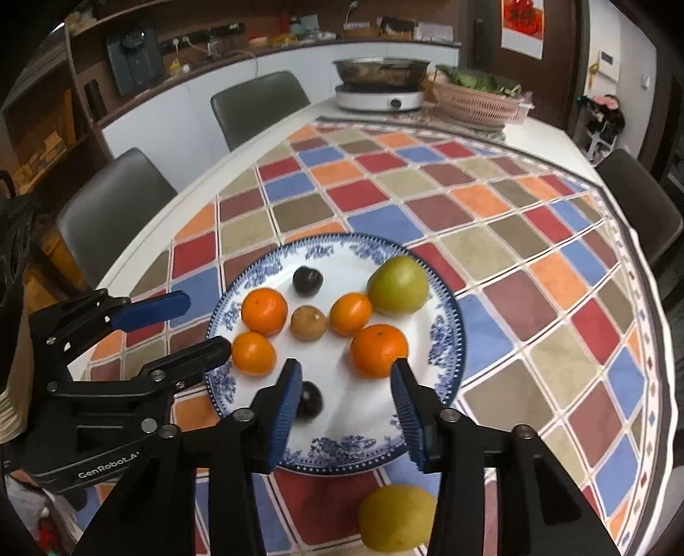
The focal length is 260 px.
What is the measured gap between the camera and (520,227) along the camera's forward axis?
27.8 cm

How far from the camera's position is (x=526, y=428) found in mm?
62

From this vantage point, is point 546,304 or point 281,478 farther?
point 546,304

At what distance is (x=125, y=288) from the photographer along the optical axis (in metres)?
0.28

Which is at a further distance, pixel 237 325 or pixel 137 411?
pixel 237 325

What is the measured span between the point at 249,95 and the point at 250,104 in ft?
0.12

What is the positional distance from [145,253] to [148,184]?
18.50 inches

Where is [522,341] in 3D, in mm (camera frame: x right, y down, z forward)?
(156, 42, 194)

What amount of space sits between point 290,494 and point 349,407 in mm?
81

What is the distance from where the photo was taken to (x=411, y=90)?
0.51 metres

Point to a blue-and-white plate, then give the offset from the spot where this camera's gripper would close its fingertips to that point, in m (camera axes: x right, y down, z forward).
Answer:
(449,333), offset (0.080, -0.006, 0.066)

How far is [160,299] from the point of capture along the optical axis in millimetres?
141

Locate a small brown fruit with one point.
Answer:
(308, 323)

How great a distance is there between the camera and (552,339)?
0.625ft

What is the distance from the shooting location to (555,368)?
0.573 ft

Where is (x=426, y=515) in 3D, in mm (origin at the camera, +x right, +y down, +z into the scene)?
(44, 119, 100)

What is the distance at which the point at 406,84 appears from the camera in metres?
0.49

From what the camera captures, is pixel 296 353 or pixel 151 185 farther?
pixel 151 185

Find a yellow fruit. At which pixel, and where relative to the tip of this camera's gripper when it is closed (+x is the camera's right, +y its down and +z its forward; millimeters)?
(398, 518), offset (26, 80, -30)

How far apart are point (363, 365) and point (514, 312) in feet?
0.51
